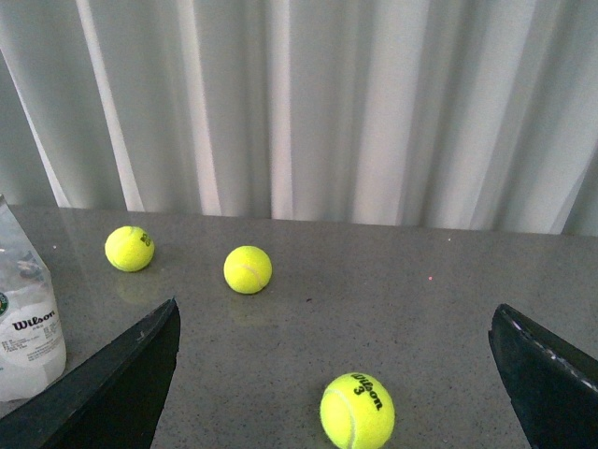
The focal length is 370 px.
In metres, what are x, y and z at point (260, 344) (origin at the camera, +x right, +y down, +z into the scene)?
(-0.048, 0.141, 0.453)

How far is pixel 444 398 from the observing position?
39.2cm

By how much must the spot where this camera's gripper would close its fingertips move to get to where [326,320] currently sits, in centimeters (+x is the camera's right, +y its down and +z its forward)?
(2.8, 9.8, 39.0)

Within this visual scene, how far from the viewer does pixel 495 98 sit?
0.580m

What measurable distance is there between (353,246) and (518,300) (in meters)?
0.260

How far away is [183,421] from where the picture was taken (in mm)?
367

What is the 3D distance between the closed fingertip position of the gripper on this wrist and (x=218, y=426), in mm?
326

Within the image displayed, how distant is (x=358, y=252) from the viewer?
63.2cm

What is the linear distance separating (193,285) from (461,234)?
483 mm

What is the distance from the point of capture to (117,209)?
2.564 feet

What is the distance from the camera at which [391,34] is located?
1.786 ft

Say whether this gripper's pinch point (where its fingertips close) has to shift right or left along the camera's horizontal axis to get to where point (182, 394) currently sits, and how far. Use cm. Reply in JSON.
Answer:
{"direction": "left", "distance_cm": 13.2}

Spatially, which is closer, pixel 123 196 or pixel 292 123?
pixel 292 123

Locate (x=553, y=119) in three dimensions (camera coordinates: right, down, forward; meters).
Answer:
(0.426, -0.184, 0.617)

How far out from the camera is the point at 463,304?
0.522 meters

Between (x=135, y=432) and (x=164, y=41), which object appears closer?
(x=135, y=432)

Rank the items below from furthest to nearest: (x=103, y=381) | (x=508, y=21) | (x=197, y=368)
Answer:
(x=508, y=21), (x=197, y=368), (x=103, y=381)

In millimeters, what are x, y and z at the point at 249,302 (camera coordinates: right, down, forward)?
(-70, 102, 517)

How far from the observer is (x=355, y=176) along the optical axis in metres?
0.699

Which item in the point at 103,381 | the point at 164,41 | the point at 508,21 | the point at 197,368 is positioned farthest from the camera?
the point at 164,41

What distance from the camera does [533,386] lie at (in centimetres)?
8.2

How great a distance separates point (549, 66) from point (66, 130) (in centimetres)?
82.6

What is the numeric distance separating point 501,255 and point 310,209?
0.346 metres

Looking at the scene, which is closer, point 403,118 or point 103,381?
point 103,381

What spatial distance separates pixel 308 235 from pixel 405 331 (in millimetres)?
263

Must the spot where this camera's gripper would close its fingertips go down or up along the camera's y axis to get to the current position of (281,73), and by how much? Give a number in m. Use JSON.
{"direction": "up", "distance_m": 0.264}

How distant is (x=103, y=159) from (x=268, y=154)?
332 millimetres
